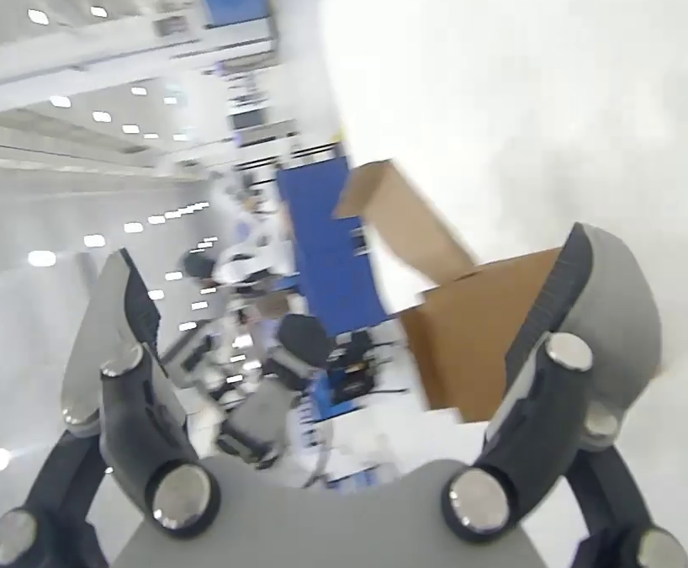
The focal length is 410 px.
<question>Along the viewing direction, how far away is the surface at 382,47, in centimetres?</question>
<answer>47.1 centimetres</answer>
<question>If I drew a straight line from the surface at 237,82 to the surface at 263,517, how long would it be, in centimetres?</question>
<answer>660.3 centimetres</answer>
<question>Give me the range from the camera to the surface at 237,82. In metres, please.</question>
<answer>5.705 metres</answer>
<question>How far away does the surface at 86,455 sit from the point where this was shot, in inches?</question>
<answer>3.0 inches</answer>
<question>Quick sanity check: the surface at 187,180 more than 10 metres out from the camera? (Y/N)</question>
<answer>N</answer>
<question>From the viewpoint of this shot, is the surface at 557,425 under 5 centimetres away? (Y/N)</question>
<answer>N</answer>
